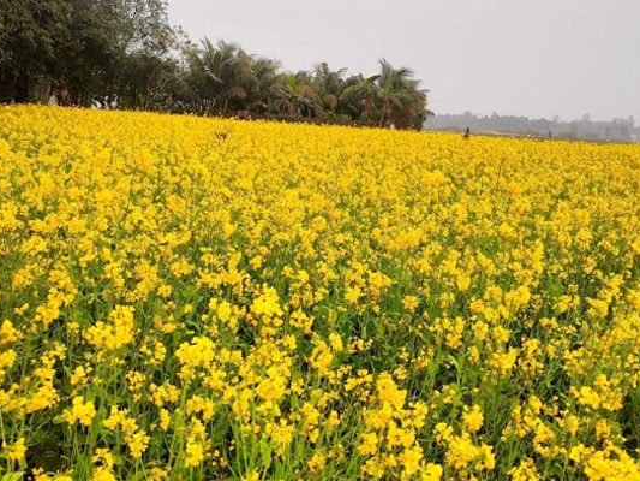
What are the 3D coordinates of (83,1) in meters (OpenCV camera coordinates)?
(-10.62, -10.74, 26.90)

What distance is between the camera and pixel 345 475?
2518mm

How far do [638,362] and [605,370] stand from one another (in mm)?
366

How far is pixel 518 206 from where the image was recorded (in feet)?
23.1

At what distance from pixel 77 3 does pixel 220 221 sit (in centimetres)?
2594

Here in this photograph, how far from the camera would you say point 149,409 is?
314 cm

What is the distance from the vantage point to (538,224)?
625 centimetres

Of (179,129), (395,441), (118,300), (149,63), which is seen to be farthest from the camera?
(149,63)

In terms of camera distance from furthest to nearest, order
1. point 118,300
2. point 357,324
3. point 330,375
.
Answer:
point 357,324, point 118,300, point 330,375

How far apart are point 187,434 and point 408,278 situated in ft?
8.97

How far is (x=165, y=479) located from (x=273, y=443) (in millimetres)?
491

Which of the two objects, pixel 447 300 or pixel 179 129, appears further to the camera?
pixel 179 129

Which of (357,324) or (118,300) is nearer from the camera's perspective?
(118,300)

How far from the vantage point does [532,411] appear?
8.91ft

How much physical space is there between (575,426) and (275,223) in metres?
3.44

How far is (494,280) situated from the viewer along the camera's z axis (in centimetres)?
479

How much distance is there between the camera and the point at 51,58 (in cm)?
2553

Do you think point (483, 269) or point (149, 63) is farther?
point (149, 63)

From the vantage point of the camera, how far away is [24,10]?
2161 cm

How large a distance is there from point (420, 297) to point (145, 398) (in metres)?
2.32

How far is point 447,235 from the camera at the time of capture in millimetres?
5808

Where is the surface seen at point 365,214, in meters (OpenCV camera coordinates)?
(0.54, -0.31, 6.83)

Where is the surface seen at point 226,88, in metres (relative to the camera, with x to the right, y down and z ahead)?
(-6.02, -9.83, 38.00)
